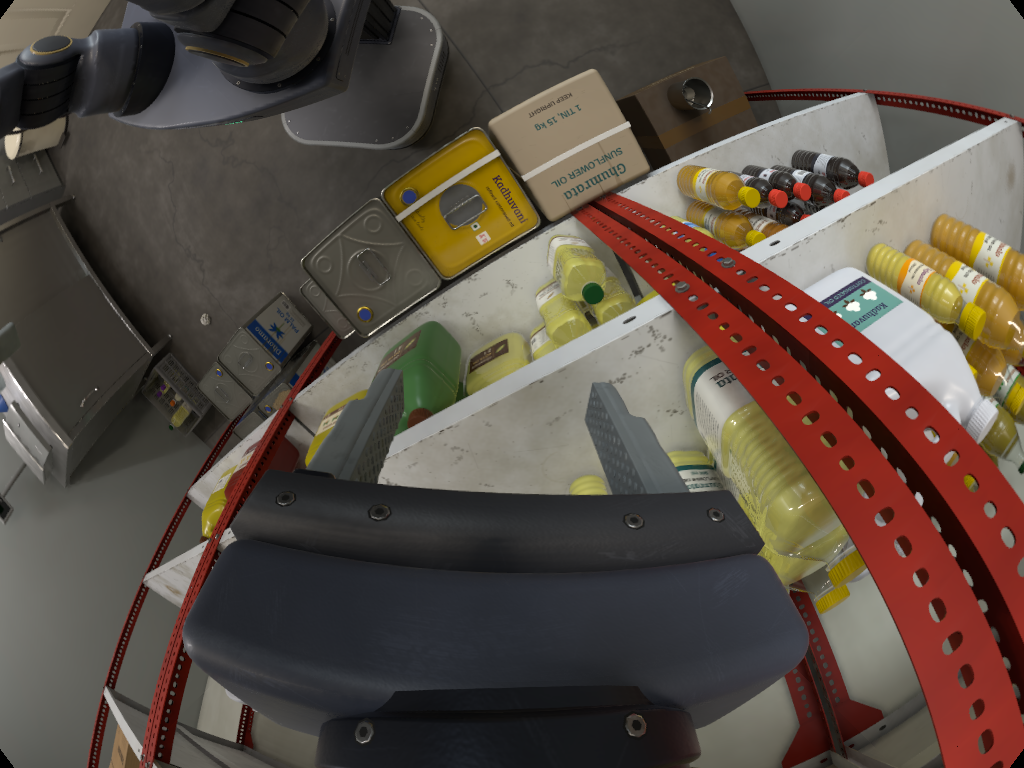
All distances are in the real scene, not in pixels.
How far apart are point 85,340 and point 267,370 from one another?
107.7cm

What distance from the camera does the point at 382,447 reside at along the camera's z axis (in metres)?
0.127

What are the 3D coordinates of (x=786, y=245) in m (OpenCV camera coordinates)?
(0.265, -0.134, 0.282)

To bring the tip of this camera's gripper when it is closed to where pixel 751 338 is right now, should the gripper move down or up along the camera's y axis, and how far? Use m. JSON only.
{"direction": "up", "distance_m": 0.038}

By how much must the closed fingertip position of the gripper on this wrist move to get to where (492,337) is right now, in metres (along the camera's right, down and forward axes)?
(-0.037, -0.108, 0.672)

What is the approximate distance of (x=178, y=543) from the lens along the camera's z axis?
141.5cm

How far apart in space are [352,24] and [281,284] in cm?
134.1

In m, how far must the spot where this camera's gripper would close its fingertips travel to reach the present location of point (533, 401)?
0.205

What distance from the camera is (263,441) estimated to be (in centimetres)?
80.6

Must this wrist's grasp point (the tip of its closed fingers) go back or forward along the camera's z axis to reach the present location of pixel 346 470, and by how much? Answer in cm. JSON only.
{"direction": "back", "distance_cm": 6.9}

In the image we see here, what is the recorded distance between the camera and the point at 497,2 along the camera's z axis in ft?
2.715

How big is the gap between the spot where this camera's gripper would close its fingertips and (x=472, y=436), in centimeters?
23.3

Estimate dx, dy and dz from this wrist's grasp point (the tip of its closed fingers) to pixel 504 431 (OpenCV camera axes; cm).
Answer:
(-0.1, 4.4, 22.3)

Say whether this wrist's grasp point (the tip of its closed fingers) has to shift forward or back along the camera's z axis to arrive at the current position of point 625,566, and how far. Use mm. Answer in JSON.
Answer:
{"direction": "back", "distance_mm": 102}

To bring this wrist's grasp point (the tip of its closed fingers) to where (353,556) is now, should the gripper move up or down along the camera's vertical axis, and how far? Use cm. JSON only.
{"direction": "down", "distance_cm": 2.5}

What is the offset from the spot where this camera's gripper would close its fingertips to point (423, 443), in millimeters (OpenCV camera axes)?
(-87, 58, 228)

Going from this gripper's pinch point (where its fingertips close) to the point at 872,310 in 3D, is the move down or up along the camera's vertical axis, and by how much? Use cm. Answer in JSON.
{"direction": "up", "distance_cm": 7.2}

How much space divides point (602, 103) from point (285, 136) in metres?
1.206

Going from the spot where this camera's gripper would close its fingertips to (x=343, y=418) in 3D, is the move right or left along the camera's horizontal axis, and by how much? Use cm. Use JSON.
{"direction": "left", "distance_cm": 4.9}

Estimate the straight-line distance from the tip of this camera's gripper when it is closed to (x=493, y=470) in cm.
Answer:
27.3
